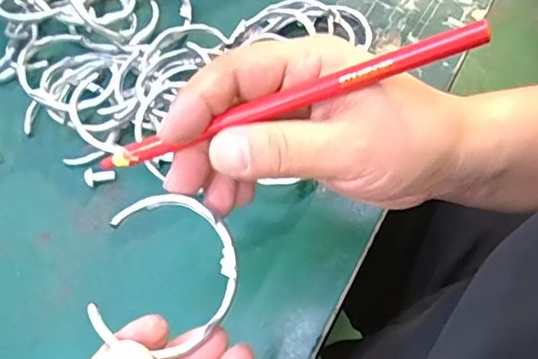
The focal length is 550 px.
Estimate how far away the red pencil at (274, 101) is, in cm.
21.6
